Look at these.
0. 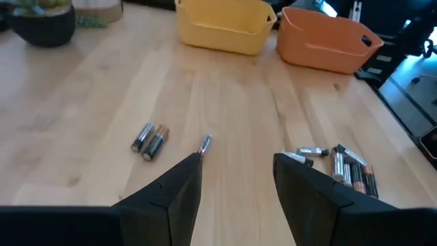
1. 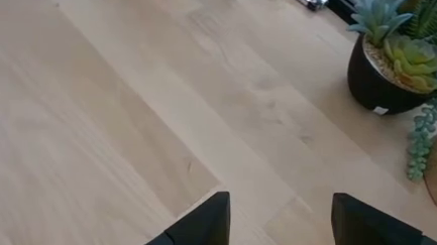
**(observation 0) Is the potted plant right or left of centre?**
Left

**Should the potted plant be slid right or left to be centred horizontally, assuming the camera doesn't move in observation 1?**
Left

